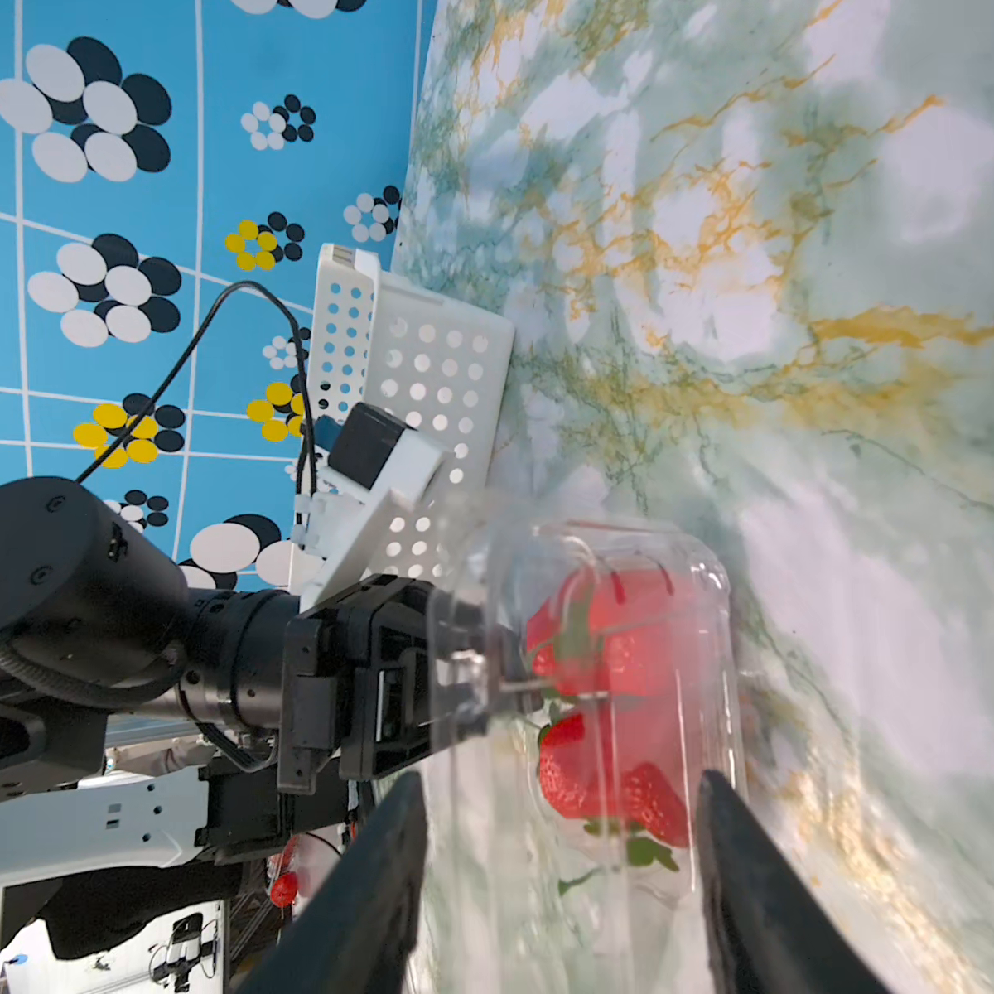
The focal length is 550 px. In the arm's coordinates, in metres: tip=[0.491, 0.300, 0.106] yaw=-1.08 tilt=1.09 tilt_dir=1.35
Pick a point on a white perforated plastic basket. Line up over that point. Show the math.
White perforated plastic basket: pixel (406, 349)
Where the gripper would land: (831, 727)
Error right in the image: about -0.184 m
Error up in the image: about 0.145 m
Image right, in the arm's axes = (cos(yaw), sin(yaw)) = (cos(-1.08), sin(-1.08)) = (0.471, -0.882)
Image up, in the arm's axes = (-sin(yaw), cos(yaw)) = (0.882, 0.471)
Move = error right * image right + error up * image up = -0.184 * (0.471, -0.882) + 0.145 * (0.882, 0.471) = (0.041, 0.231) m
Goal = tip + move = (0.491, 0.300) + (0.041, 0.231) = (0.532, 0.531) m
Distance to move = sqrt(0.041^2 + 0.231^2) = 0.235 m
Already lined up (within 0.02 m)? 0.235 >= 0.02, so no
